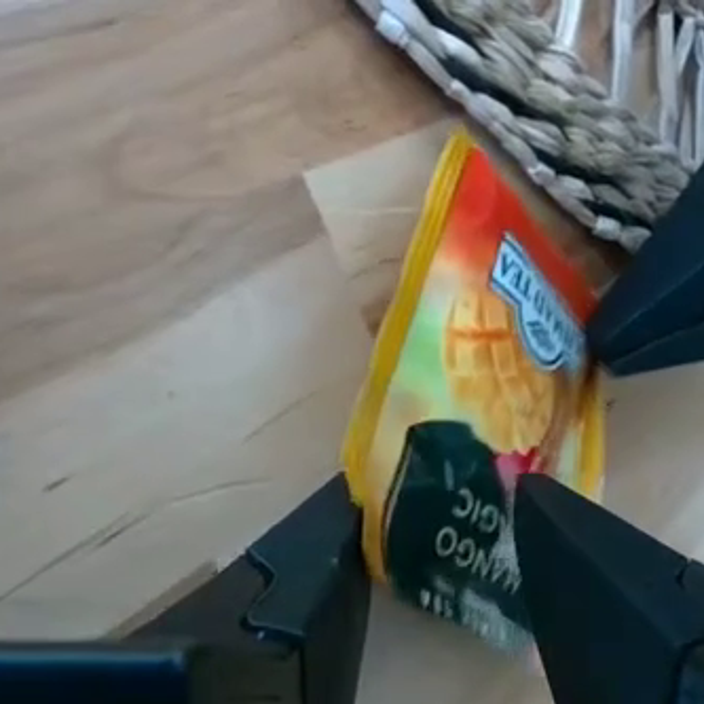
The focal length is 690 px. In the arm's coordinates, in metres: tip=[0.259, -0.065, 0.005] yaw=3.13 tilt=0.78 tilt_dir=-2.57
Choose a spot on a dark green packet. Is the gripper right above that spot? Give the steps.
Dark green packet: pixel (451, 552)
Where the gripper would land: (455, 505)
Offset right in the image ≈ -0.005 m
Offset up in the image ≈ -0.006 m
Image right, in the arm's axes = (cos(yaw), sin(yaw)) = (cos(3.13), sin(3.13)) = (-1.000, 0.012)
Image up, in the arm's axes = (-sin(yaw), cos(yaw)) = (-0.012, -1.000)
Move = offset right · image right + offset up · image up = -0.005 · (-1.000, 0.012) + (-0.006) · (-0.012, -1.000) = (0.005, 0.006) m
Goal = tip + move = (0.259, -0.065) + (0.005, 0.006) = (0.264, -0.059) m
Distance to move = √(0.005² + 0.006²) = 0.008 m
Lined up (within 0.02 m)? 0.008 < 0.02, so yes
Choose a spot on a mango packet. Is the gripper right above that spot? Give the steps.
Mango packet: pixel (478, 411)
Where the gripper would land: (455, 505)
Offset right in the image ≈ 0.002 m
Offset up in the image ≈ 0.015 m
Image right, in the arm's axes = (cos(yaw), sin(yaw)) = (cos(3.13), sin(3.13)) = (-1.000, 0.012)
Image up, in the arm's axes = (-sin(yaw), cos(yaw)) = (-0.012, -1.000)
Move = offset right · image right + offset up · image up = 0.002 · (-1.000, 0.012) + 0.015 · (-0.012, -1.000) = (-0.002, -0.015) m
Goal = tip + move = (0.259, -0.065) + (-0.002, -0.015) = (0.257, -0.080) m
Distance to move = √((-0.002)² + (-0.015)²) = 0.015 m
Lined up (within 0.02 m)? 0.015 < 0.02, so yes
